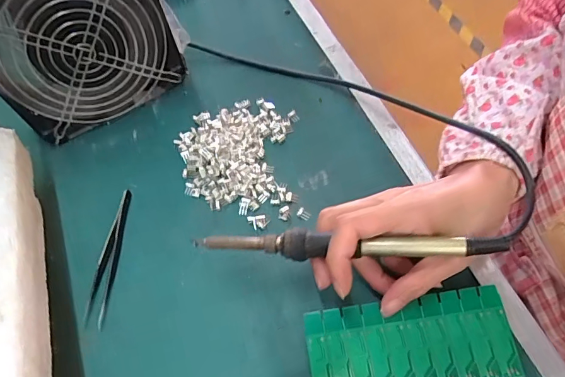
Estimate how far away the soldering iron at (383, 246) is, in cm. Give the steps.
Edge pixels: (195, 244), (511, 244)
True size across the line of sight ≈ 20.9 cm
Apparent size = 511 - 195 = 316 px
Focal length ≈ 400 px
Distance from the camera = focal length × true size / apparent size = 400 × 20.9 / 316 = 26.5 cm
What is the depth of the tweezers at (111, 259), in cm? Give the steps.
Edge pixels: (130, 191), (97, 325)
True size across the line of sight ≈ 11.1 cm
Apparent size = √((130 - 97)² + (325 - 191)²) = 138 px
Distance from the camera = focal length × true size / apparent size = 400 × 11.1 / 138 = 32.2 cm
